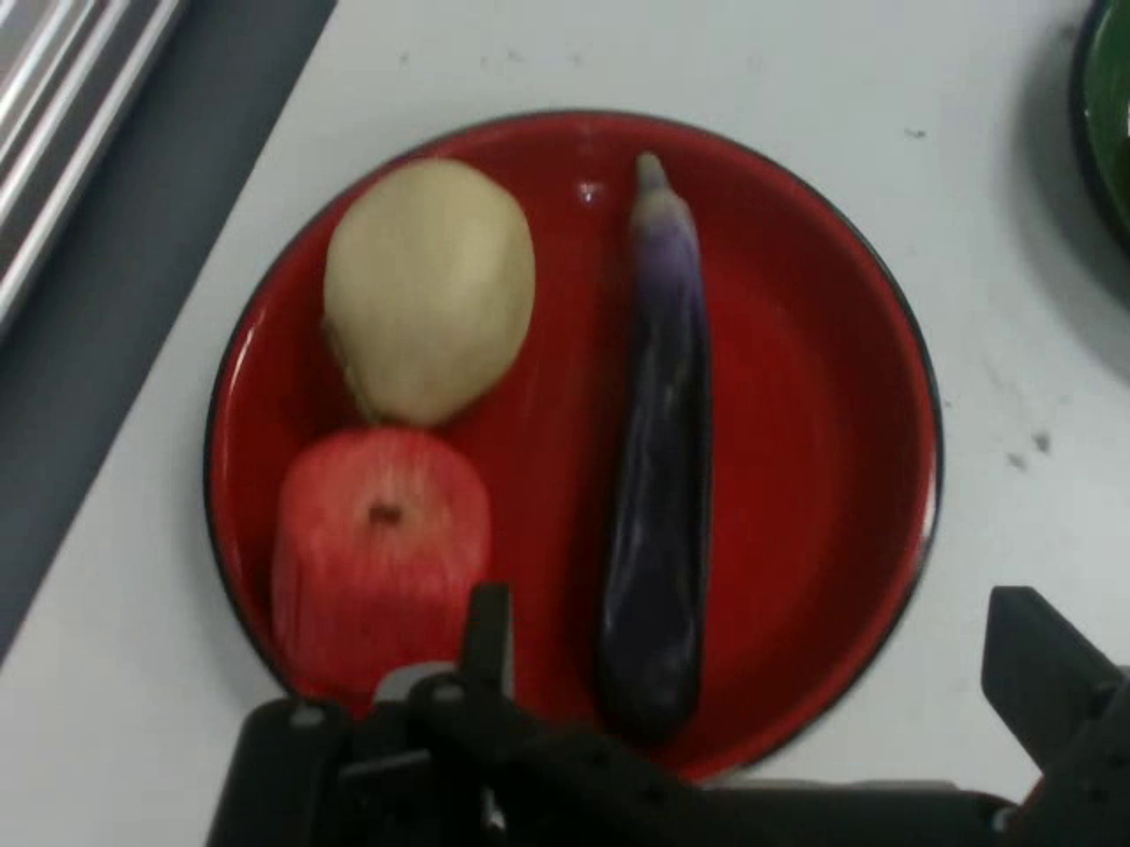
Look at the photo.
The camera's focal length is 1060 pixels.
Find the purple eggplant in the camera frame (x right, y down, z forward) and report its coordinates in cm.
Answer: (3.0, 2.4, 34.7)
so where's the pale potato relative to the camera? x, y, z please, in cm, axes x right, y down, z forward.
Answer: (-4.5, -4.4, 34.6)
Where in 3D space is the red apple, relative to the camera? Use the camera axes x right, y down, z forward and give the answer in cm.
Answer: (-5.4, 3.7, 31.0)
